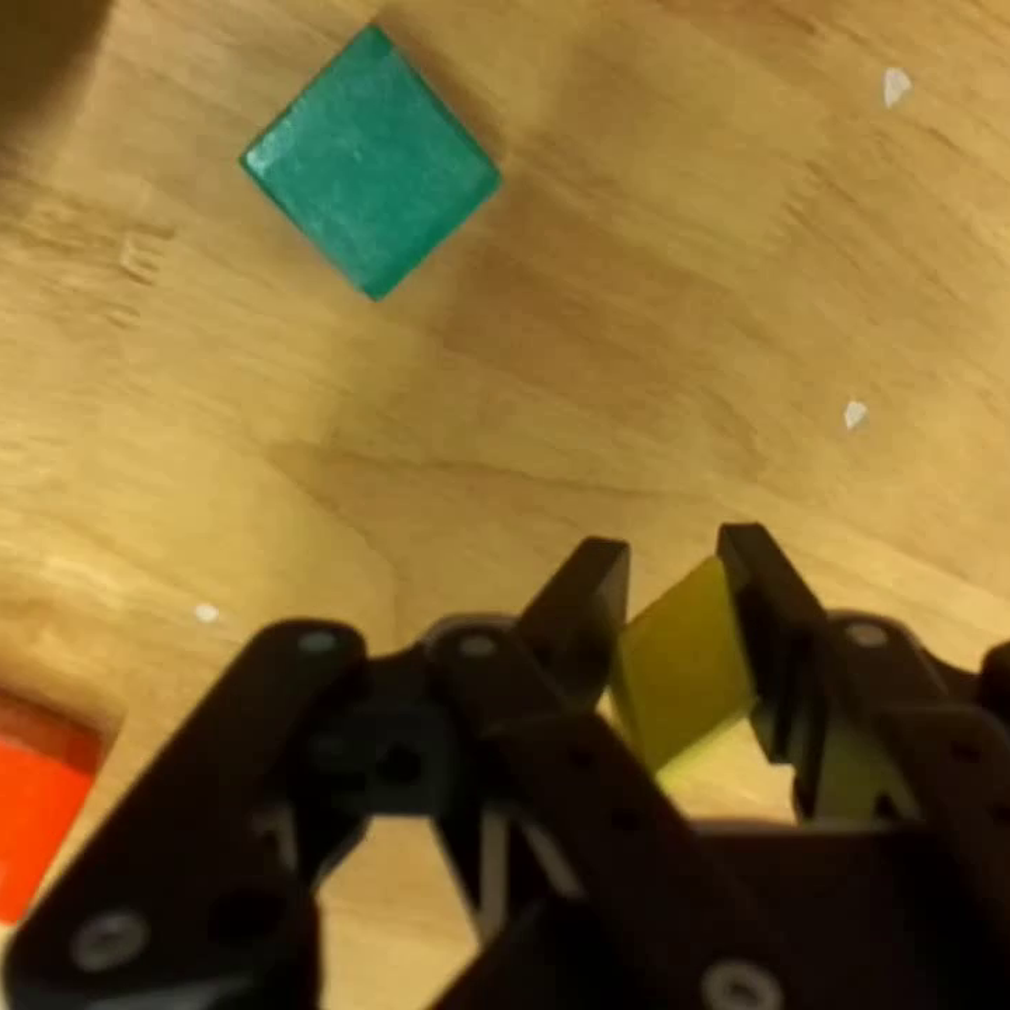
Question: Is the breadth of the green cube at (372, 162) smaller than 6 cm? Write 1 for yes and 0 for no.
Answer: 1

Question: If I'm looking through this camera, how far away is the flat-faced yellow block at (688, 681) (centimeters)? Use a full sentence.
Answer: From the lens, the flat-faced yellow block at (688, 681) is about 15.2 cm away.

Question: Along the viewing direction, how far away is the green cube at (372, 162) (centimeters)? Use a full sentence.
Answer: The distance between the lens and the green cube at (372, 162) is 17.8 cm.

